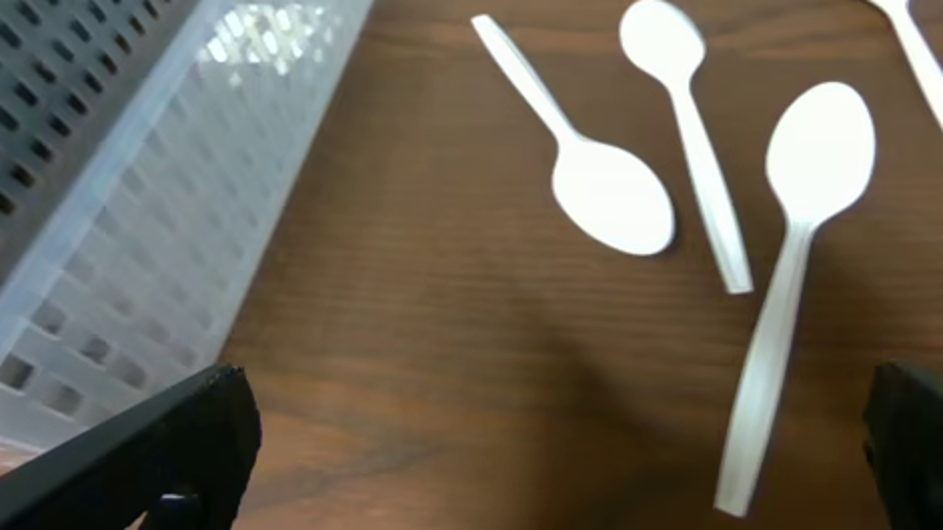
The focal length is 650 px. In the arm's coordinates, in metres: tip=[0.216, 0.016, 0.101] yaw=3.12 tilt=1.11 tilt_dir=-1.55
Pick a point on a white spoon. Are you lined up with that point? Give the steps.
White spoon: at (663, 45)
Going straight down, the gripper lands: below the picture
Gap right in the picture ≈ 0.044 m
Gap up in the picture ≈ 0.210 m
Picture right, in the arm's axes = (cos(yaw), sin(yaw)) = (cos(3.12), sin(3.12)) = (-1.000, 0.022)
Picture up, in the arm's axes = (-sin(yaw), cos(yaw)) = (-0.022, -1.000)
Move = gap right · picture right + gap up · picture up = 0.044 · (-1.000, 0.022) + 0.210 · (-0.022, -1.000) = (-0.049, -0.209) m
New position = tip + move = (0.216, 0.016) + (-0.049, -0.209) = (0.167, -0.193) m
Distance to move = √((-0.049)² + (-0.209)²) = 0.215 m
Lined up (within 0.02 m)? 0.215 ≥ 0.02, so no
